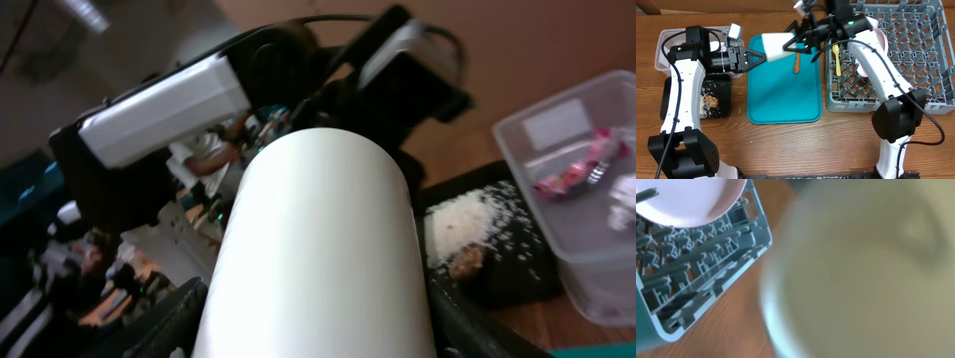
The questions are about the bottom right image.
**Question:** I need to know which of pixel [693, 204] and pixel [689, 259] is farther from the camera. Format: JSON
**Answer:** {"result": "pixel [689, 259]"}

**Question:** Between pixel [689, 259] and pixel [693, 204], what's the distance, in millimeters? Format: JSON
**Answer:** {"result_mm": 126}

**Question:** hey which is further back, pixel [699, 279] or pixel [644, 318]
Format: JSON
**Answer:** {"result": "pixel [699, 279]"}

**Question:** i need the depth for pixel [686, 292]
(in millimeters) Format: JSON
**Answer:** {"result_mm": 543}

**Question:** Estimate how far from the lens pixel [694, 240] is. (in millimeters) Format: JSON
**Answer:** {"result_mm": 611}

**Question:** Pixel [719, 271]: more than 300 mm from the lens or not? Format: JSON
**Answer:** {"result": true}

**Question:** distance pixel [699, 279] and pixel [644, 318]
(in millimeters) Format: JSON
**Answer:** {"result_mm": 247}

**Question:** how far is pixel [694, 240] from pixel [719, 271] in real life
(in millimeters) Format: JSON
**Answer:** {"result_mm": 72}

